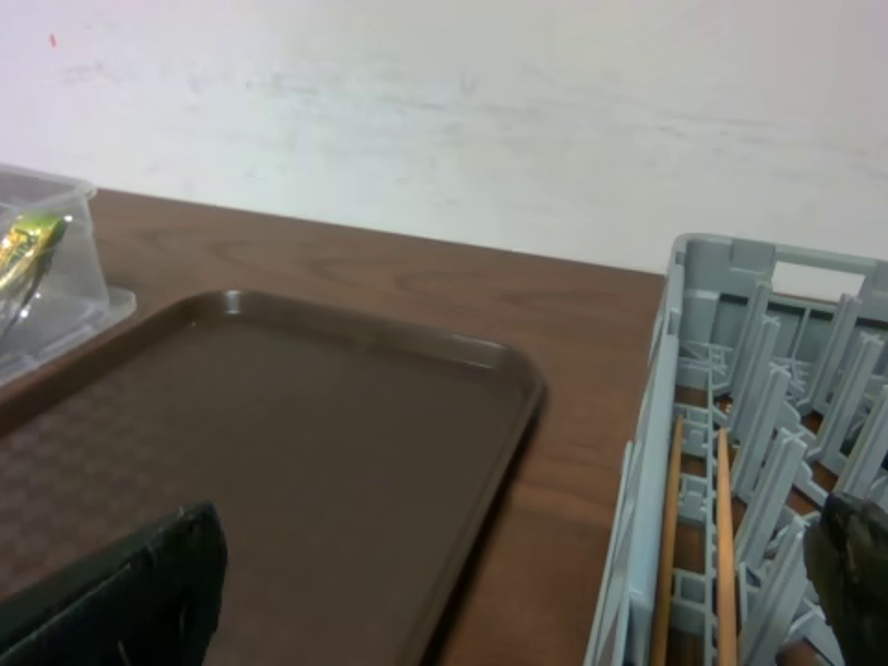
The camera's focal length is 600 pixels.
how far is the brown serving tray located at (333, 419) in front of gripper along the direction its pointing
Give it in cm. 24.9 cm ahead.
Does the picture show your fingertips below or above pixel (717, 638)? The fingertips appear above pixel (717, 638) in the picture.
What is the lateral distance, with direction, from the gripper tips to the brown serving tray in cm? 11.1 cm to the left or so.
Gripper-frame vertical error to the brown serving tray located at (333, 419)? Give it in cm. Move the gripper 13.7 cm down.
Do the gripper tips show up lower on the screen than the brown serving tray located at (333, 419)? Yes.
